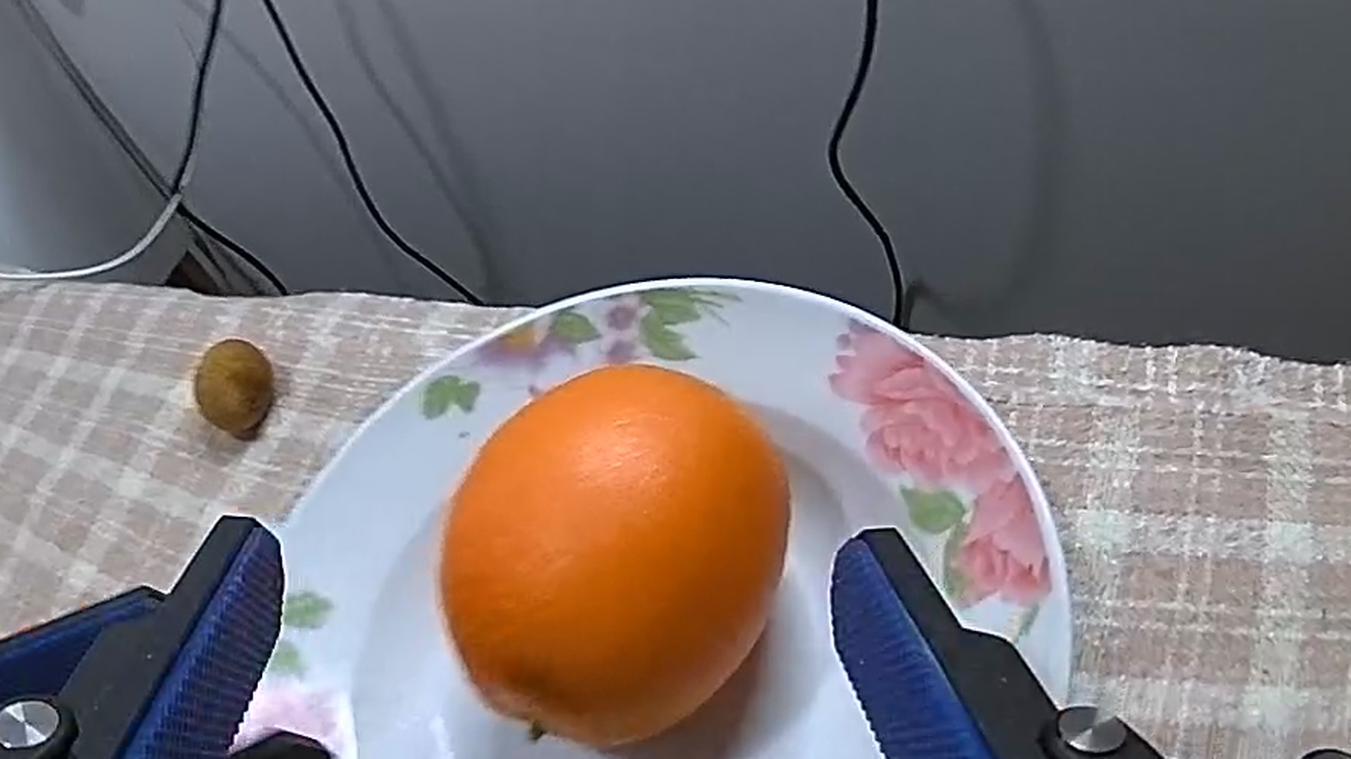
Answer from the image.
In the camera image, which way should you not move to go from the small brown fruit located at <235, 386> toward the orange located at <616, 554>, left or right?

left

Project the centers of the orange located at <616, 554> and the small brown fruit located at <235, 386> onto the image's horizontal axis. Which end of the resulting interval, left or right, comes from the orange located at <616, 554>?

right

